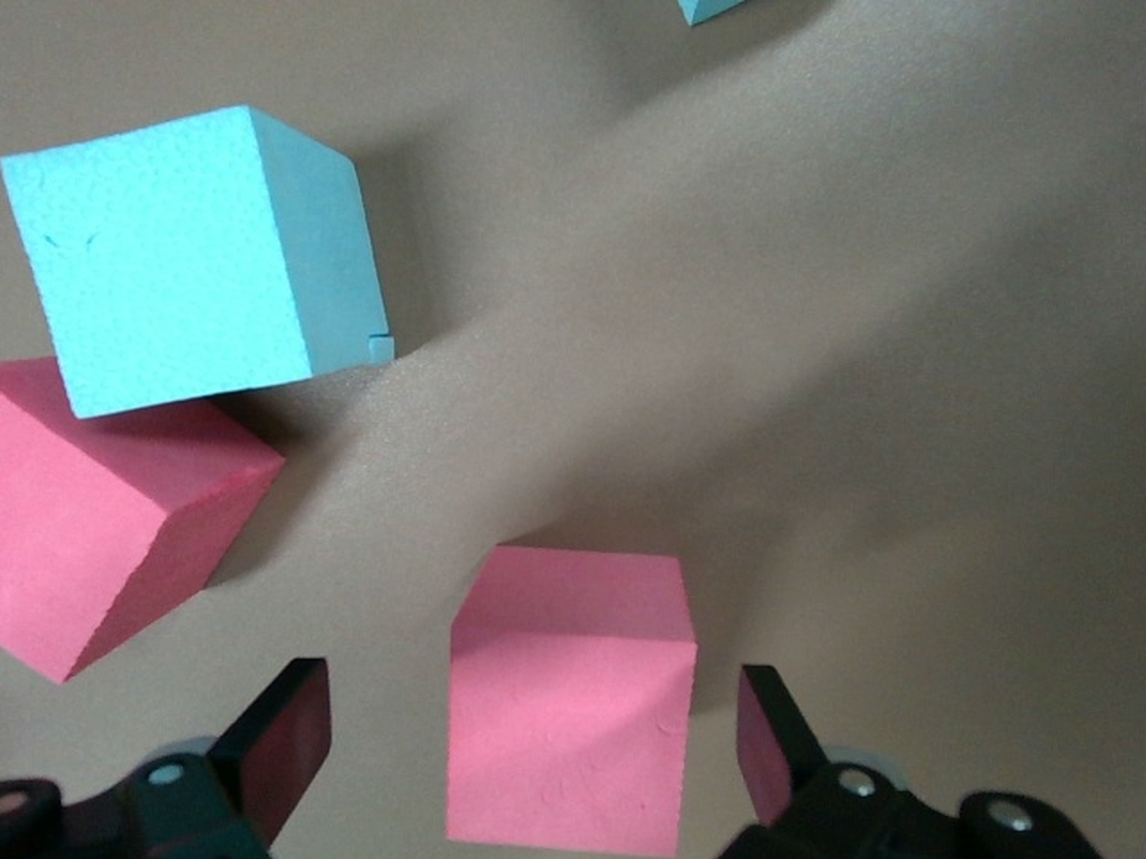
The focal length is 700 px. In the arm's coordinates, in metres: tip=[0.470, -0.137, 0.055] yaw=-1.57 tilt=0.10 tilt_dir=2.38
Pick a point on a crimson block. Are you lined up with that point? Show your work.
Crimson block: at (570, 716)
Where the gripper would land: (537, 689)
Offset right in the image ≈ 0.008 m
Offset up in the image ≈ -0.007 m
Image right, in the arm's axes = (cos(yaw), sin(yaw)) = (cos(-1.57), sin(-1.57)) = (0.001, -1.000)
Image up, in the arm's axes = (-sin(yaw), cos(yaw)) = (1.000, 0.001)
Move = offset right × image right + offset up × image up = 0.008 × (0.001, -1.000) + (-0.007) × (1.000, 0.001) = (-0.007, -0.008) m
New position = tip + move = (0.470, -0.137) + (-0.007, -0.008) = (0.463, -0.145) m
Length of the move = √((-0.007)² + (-0.008)²) = 0.011 m
Lined up (within 0.02 m)? 0.011 < 0.02, so yes
